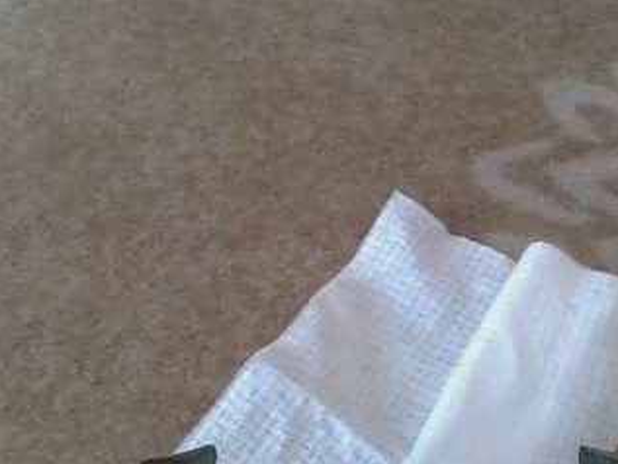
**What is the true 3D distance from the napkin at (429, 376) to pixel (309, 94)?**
I get 16.3 cm.

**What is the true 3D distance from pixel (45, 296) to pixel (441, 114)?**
I get 18.7 cm.

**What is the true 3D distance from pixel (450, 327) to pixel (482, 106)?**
I get 12.6 cm.

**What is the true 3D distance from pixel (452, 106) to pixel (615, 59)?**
I get 8.6 cm.

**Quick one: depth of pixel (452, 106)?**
Roughly 35.4 cm.

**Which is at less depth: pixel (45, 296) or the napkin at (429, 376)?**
It looks like the napkin at (429, 376) is nearer.

